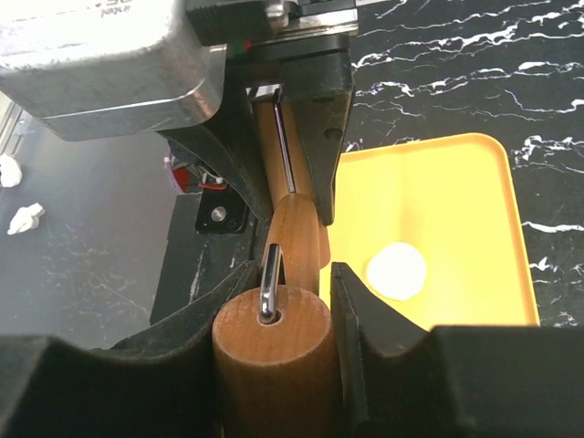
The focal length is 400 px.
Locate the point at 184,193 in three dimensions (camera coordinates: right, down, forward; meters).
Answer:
(-0.145, -0.034, 0.549)

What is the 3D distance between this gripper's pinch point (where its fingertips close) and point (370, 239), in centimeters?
28.6

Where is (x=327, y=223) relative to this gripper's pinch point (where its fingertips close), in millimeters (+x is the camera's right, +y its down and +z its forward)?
(19, -17, 73)

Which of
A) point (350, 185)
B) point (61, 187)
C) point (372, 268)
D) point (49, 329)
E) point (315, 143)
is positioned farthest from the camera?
point (61, 187)

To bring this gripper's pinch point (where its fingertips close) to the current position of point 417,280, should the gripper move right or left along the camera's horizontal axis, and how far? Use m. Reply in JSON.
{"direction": "right", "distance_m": 0.121}

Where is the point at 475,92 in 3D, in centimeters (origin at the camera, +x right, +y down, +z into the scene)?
(21.3, -14.6, 44.6)

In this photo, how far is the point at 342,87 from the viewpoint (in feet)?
0.414

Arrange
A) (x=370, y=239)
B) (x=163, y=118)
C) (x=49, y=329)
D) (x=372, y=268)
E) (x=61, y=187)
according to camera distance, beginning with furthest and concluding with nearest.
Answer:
(x=61, y=187)
(x=49, y=329)
(x=370, y=239)
(x=372, y=268)
(x=163, y=118)

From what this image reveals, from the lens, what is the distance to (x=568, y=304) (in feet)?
1.093

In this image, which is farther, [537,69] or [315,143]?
[537,69]

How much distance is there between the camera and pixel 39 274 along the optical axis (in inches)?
23.32

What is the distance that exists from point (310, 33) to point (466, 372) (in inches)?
4.64

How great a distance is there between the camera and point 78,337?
0.519 meters

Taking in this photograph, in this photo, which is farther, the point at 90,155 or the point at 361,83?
the point at 90,155

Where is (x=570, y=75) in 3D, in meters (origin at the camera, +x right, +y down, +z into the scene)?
(0.304, -0.157, 0.411)

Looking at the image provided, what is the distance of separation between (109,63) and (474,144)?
420 millimetres

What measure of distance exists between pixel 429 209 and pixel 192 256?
29.0 cm

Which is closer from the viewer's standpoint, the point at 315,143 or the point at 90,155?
the point at 315,143

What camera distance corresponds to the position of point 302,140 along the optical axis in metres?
0.169

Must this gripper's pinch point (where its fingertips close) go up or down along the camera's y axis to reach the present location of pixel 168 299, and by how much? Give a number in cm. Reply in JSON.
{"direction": "down", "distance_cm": 7.9}

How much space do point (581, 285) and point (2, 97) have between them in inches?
40.18

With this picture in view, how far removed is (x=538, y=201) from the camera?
14.77 inches

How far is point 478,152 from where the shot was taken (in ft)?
1.358

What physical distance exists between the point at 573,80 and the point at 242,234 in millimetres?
411

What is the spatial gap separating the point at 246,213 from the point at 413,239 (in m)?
0.209

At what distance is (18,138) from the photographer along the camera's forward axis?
0.751 metres

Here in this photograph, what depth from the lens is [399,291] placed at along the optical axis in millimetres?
378
